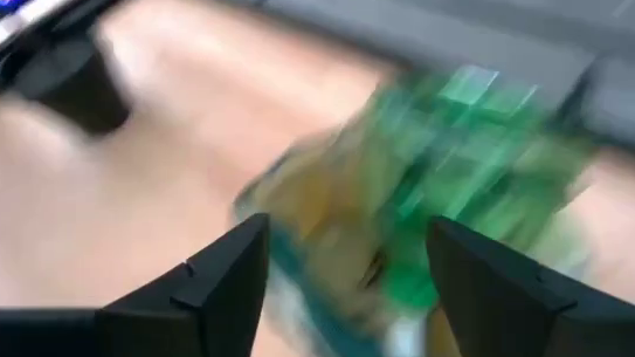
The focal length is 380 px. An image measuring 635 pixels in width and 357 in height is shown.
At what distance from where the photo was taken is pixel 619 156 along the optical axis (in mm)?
325

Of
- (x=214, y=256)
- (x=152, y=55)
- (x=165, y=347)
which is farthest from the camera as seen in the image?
(x=152, y=55)

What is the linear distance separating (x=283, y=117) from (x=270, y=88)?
51mm

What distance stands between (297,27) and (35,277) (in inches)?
16.08

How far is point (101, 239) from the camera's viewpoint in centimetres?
38.2

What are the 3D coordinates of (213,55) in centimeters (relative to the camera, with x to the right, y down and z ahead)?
(-13.9, -16.4, 50.0)

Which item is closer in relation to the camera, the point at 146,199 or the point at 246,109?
the point at 146,199

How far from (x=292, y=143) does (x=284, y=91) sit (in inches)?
3.03

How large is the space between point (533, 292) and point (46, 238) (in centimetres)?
46.2

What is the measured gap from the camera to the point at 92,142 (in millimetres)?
458

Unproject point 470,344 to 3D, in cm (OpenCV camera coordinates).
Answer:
(3.4, 3.6, 8.4)

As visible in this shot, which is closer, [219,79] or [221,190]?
[221,190]

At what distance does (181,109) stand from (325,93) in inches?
6.96

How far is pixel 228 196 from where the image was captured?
381 millimetres

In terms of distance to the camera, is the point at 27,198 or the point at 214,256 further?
the point at 27,198

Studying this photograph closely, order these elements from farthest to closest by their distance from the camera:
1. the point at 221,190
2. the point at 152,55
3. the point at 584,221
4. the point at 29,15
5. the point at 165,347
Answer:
the point at 29,15, the point at 152,55, the point at 221,190, the point at 584,221, the point at 165,347

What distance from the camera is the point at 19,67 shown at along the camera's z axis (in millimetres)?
419

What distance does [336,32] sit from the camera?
0.471 m

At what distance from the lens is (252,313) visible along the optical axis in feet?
0.288

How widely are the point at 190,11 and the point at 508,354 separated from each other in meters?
0.616

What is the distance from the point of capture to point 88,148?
45.5cm

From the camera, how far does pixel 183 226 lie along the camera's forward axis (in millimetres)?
372

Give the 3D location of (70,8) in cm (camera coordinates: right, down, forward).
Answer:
(-40.6, -27.9, 61.1)
